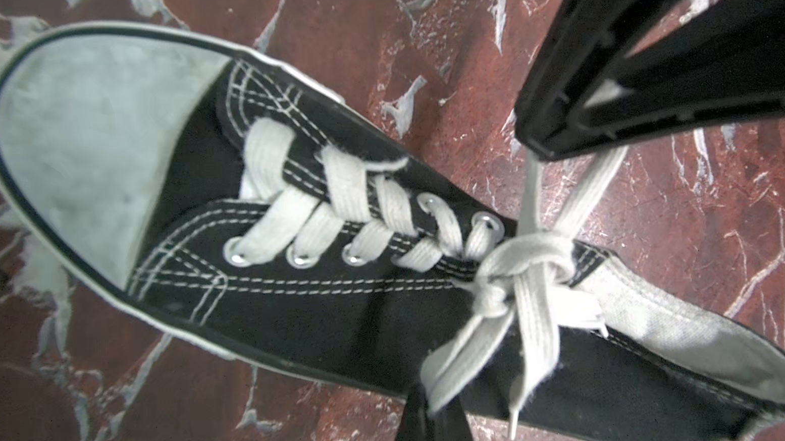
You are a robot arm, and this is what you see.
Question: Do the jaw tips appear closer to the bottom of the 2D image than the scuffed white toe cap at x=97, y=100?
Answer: Yes.

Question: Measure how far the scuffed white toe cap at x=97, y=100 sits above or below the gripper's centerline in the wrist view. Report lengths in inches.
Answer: 2.8 in up.

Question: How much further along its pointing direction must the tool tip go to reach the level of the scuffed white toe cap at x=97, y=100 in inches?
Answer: About 1.1 in.

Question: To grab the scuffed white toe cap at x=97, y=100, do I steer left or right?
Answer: Left.

